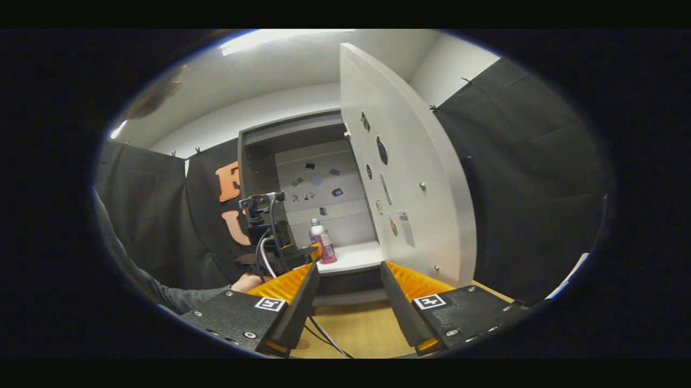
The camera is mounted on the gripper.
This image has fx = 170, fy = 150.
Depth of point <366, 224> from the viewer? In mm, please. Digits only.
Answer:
906
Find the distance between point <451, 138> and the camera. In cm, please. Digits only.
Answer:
74.2
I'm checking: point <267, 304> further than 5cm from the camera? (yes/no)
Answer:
yes
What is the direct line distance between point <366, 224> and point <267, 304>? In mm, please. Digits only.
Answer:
856
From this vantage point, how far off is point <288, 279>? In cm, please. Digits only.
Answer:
11.1
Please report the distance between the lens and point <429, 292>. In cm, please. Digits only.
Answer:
8.3
